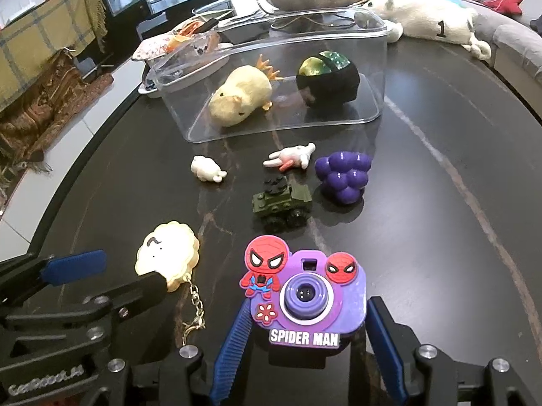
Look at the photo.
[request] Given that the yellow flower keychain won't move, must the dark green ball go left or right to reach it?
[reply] Left.
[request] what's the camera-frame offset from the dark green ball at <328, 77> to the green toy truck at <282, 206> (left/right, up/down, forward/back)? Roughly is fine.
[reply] 3 centimetres left, 12 centimetres down, 3 centimetres back.
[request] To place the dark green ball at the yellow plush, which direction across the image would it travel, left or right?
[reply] Left.
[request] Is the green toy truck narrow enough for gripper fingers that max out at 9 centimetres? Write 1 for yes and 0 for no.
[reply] 1
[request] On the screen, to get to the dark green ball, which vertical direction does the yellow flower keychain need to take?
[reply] Up.
